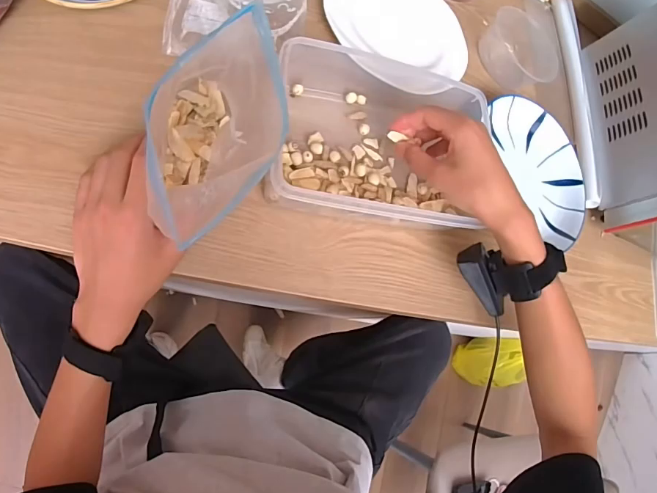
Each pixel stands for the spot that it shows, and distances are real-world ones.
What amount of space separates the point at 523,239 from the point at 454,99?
21.3cm

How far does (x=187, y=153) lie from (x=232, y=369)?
0.403 metres

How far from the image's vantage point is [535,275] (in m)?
0.359

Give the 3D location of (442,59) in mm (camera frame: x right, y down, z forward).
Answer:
(146, -227, 511)

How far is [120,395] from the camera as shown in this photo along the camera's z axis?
50.5cm

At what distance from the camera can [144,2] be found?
15.38 inches

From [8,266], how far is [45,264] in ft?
0.242

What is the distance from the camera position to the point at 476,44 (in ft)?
1.819

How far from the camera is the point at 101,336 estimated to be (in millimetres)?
320

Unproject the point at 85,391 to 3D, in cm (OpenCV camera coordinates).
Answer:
(-19.4, 12.0, 31.3)

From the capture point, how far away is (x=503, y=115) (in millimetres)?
526

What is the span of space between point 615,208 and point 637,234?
15.9 centimetres

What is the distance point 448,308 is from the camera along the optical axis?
1.507 ft

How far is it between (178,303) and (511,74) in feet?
3.195

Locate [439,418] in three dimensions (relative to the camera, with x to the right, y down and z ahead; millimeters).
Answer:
(401, 595, 1466)

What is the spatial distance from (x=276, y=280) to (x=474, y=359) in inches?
48.16

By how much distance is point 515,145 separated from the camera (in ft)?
1.763

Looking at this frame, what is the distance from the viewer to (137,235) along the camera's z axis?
318 millimetres
